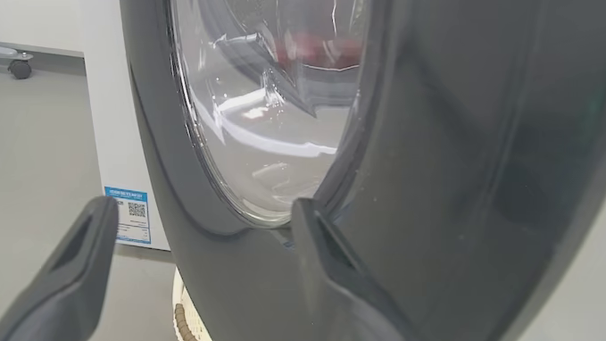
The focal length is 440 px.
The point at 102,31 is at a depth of 0.440 metres.
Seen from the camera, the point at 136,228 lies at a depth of 0.600 metres.
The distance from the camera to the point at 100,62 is 0.460 metres.
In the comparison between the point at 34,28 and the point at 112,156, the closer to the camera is the point at 112,156.
